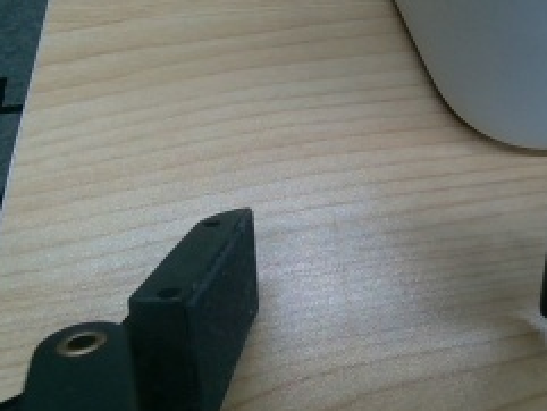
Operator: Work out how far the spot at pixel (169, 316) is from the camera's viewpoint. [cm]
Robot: 7.8 cm or so.
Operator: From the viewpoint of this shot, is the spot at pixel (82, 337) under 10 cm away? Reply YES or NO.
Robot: YES
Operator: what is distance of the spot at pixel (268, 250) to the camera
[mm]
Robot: Roughly 169 mm from the viewpoint.
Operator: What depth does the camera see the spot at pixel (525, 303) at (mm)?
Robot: Depth: 154 mm.
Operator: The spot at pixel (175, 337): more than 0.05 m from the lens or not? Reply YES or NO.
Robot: YES
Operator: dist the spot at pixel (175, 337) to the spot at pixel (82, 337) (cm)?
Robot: Close to 1.3 cm.
